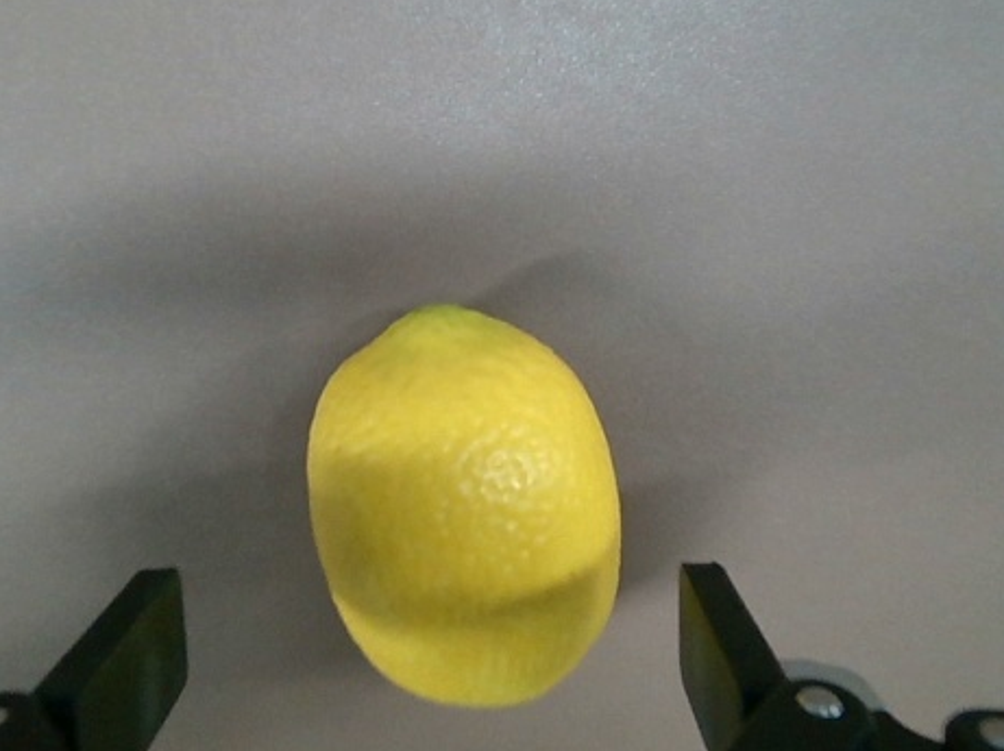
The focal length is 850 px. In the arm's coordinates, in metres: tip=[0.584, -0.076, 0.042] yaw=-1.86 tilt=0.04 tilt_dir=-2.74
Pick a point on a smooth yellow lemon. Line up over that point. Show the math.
Smooth yellow lemon: at (467, 503)
Where the gripper would land: (433, 577)
Gap right in the picture ≈ 0.007 m
Gap up in the picture ≈ 0.017 m
Picture right, in the arm's axes = (cos(yaw), sin(yaw)) = (cos(-1.86), sin(-1.86)) = (-0.285, -0.958)
Picture up, in the arm's axes = (-sin(yaw), cos(yaw)) = (0.958, -0.285)
Move = gap right × picture right + gap up × picture up = 0.007 × (-0.285, -0.958) + 0.017 × (0.958, -0.285) = (0.014, -0.012) m
New position = tip + move = (0.584, -0.076) + (0.014, -0.012) = (0.598, -0.088) m
Length of the move = √(0.014² + (-0.012)²) = 0.018 m
Lined up already (within 0.02 m)? 0.018 < 0.02, so yes
